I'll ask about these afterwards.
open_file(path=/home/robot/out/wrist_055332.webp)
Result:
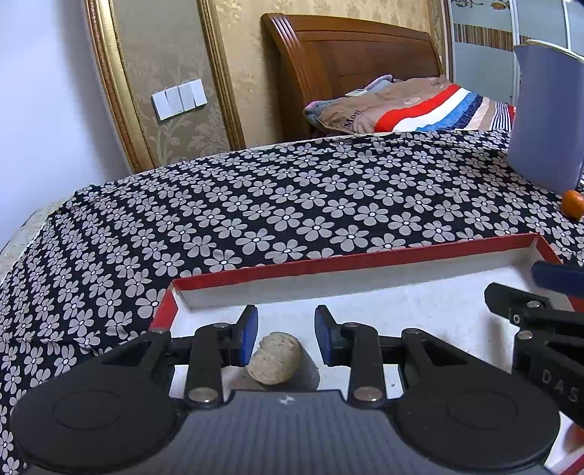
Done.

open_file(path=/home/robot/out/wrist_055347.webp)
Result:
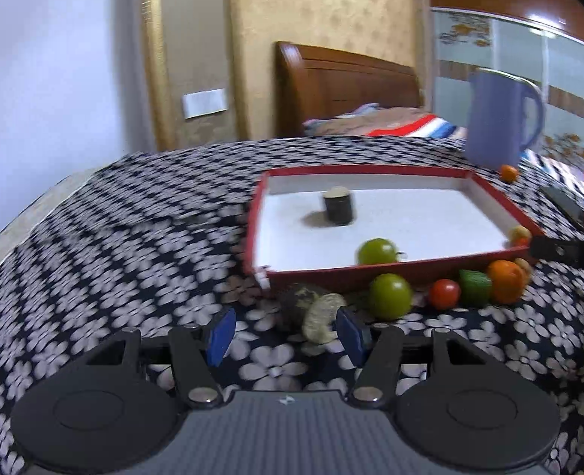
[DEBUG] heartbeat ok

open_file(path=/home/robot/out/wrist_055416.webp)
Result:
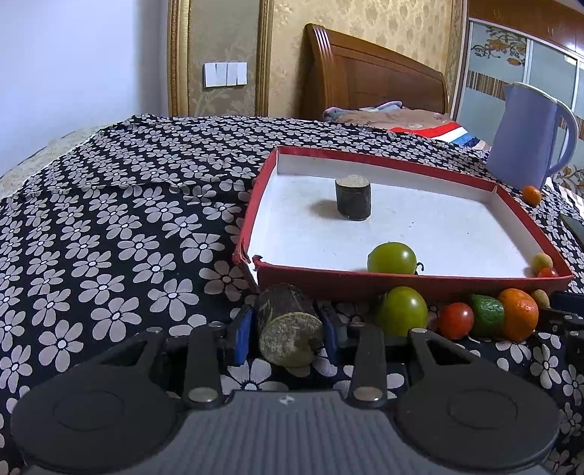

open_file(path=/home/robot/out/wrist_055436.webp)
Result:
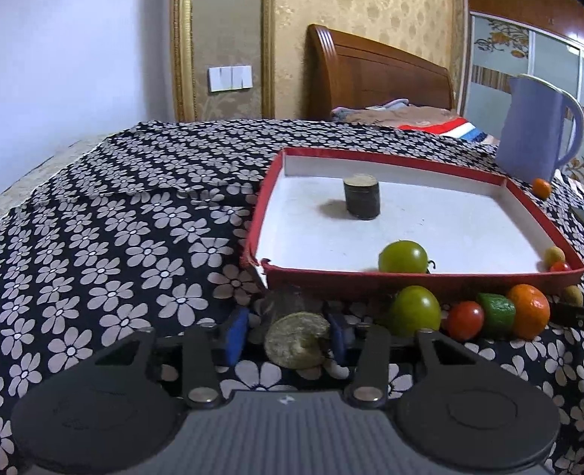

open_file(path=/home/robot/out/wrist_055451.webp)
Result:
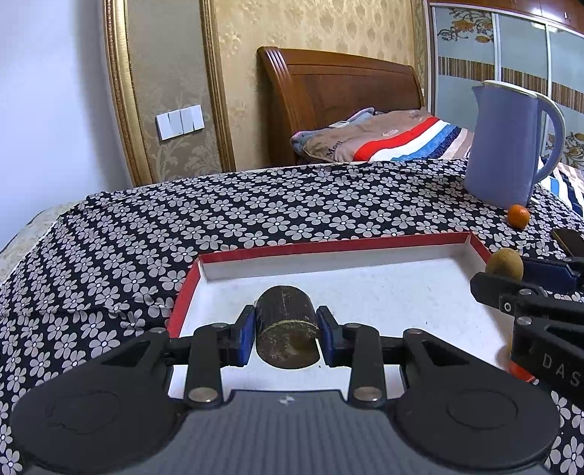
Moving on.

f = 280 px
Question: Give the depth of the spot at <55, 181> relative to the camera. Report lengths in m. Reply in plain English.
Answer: It's roughly 0.660 m from the lens.

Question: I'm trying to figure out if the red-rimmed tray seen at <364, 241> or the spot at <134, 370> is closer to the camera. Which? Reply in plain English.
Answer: The nearer one is the spot at <134, 370>.

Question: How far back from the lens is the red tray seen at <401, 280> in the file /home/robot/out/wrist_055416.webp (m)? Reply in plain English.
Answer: Depth: 0.161 m.

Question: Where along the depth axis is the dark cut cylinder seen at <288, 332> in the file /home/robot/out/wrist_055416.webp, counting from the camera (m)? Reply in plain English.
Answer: Around 0.124 m.

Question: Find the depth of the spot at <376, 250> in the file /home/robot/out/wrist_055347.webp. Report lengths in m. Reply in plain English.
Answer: Depth: 0.222 m.

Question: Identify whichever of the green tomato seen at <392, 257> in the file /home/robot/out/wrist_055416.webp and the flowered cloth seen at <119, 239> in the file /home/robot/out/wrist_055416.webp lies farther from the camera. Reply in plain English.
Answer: The flowered cloth, by depth.

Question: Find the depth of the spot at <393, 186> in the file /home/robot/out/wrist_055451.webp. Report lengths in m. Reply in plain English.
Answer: Maybe 0.497 m.

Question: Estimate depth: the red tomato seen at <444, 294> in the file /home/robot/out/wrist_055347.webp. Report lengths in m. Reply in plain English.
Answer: Depth: 0.192 m.

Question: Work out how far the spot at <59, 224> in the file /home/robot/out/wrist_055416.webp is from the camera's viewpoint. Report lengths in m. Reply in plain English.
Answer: 0.227 m.

